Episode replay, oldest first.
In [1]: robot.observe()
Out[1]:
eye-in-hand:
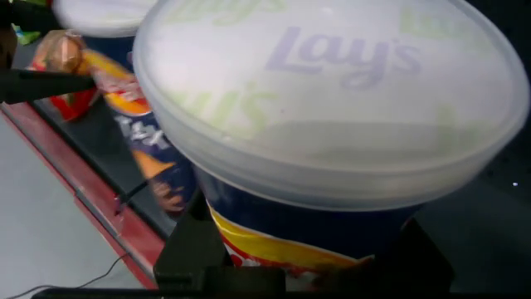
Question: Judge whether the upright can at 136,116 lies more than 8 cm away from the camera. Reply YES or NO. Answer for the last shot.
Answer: YES

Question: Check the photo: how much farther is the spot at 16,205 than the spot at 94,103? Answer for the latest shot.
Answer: Roughly 86.8 cm

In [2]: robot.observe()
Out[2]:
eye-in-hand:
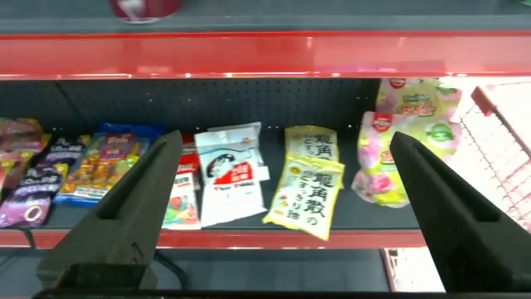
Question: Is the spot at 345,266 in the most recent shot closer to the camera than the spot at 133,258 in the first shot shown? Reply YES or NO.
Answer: NO

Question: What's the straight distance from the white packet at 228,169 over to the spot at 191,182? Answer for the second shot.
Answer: Roughly 8.3 cm

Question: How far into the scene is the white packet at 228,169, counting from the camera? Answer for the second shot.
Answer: Roughly 61.4 cm

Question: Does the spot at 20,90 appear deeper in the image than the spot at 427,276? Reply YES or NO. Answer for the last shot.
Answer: NO

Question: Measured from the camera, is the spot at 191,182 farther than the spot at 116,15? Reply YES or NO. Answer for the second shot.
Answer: YES

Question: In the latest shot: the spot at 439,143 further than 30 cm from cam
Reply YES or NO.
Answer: YES

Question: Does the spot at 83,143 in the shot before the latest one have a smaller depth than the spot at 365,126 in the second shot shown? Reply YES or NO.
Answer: YES

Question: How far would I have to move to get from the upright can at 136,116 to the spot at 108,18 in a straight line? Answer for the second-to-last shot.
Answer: Roughly 6.9 cm

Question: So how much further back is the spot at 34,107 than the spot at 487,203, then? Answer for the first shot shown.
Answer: Roughly 8.9 cm

